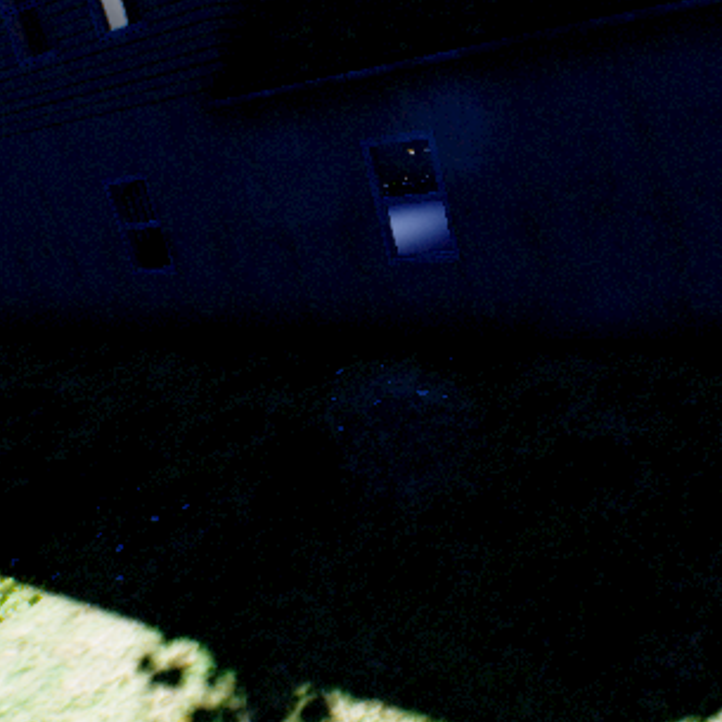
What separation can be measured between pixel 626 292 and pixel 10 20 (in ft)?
32.8

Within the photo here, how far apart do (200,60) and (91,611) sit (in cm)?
679

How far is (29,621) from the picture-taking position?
20.7 ft

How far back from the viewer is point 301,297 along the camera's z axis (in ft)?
34.7

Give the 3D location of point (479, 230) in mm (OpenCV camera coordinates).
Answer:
(1384, -1556, 8495)

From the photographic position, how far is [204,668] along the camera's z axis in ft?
17.4

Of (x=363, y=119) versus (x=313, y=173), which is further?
(x=313, y=173)

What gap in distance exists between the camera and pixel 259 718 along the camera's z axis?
15.7ft

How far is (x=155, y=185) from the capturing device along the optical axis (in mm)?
11265

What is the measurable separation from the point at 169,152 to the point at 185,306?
2466 mm

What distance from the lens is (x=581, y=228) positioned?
7.78 m

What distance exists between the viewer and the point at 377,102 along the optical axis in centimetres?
848

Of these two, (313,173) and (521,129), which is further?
(313,173)

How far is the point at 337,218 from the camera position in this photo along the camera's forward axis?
9.60 m

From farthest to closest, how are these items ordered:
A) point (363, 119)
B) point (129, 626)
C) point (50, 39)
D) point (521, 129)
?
1. point (50, 39)
2. point (363, 119)
3. point (521, 129)
4. point (129, 626)

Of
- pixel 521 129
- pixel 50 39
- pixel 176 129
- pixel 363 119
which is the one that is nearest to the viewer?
pixel 521 129

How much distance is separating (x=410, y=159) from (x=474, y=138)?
41.1 ft

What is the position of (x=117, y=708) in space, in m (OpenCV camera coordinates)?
(-1.47, 2.08, 5.19)

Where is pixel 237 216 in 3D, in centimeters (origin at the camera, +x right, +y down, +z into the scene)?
(-168, -211, 1058)

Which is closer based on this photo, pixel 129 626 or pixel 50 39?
pixel 129 626

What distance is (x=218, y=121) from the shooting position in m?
9.99

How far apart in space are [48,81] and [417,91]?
655cm

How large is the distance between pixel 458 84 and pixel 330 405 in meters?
3.76
